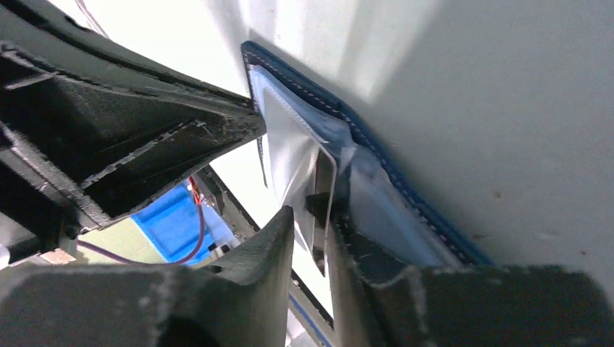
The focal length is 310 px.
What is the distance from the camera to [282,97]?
120 mm

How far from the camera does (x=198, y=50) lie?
183mm

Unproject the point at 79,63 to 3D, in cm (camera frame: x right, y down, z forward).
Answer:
(-7.6, -3.7, 10.1)

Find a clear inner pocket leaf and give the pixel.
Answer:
(324, 189)

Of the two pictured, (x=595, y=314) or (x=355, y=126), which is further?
(x=355, y=126)

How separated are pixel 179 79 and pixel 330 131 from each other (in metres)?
0.073

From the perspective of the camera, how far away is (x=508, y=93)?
0.062 metres

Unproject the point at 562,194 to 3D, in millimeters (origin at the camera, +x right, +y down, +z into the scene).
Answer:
(52, 4, 64)

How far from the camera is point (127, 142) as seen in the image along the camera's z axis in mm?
125

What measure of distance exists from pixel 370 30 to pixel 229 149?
9.2cm

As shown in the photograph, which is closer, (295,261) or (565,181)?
(565,181)

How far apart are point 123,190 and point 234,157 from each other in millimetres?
117

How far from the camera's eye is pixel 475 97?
6.7cm

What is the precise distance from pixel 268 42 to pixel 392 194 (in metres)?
0.075

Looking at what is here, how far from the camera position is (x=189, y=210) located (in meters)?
0.671

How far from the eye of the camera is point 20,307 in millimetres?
32

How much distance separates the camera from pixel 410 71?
0.077m

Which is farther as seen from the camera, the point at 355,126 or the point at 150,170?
the point at 150,170
